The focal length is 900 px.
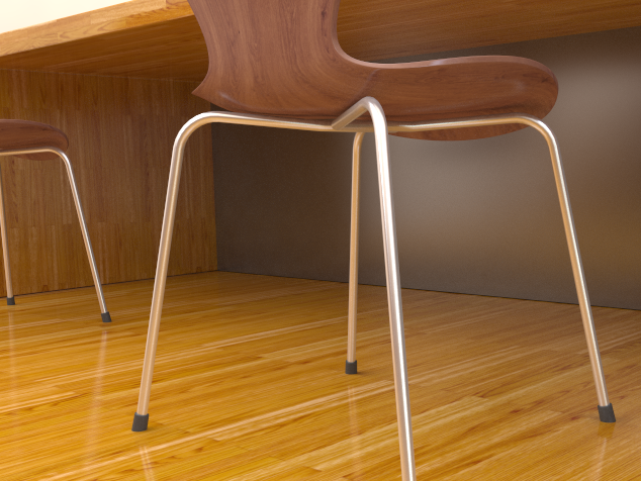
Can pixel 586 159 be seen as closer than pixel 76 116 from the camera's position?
Yes

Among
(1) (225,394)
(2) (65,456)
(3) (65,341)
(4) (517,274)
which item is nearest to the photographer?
(2) (65,456)

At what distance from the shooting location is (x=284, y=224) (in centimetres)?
249

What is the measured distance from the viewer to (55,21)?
1850 millimetres

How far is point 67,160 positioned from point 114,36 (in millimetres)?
261

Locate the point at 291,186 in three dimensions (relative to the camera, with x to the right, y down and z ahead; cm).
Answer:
(-8, -15, 246)

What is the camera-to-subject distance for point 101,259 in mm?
2436

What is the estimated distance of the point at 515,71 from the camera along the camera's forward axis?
88 cm

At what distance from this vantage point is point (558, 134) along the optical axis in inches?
73.5

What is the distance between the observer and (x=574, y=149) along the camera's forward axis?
6.05 feet

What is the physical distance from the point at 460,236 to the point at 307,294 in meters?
0.39

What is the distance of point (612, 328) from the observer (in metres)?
1.58

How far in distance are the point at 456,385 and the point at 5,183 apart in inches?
57.0

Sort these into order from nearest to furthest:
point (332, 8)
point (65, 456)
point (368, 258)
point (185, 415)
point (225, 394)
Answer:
point (332, 8)
point (65, 456)
point (185, 415)
point (225, 394)
point (368, 258)

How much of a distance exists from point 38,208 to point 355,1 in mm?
1200

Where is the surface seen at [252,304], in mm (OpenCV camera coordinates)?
(-152, 144, 2009)

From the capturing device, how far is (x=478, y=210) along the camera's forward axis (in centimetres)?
203

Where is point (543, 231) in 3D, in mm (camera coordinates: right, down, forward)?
(480, -19, 1910)

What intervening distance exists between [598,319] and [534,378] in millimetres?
504

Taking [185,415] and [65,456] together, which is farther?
[185,415]

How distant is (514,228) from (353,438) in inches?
42.5

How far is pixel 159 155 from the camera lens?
2555mm

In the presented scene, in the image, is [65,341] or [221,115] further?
[65,341]
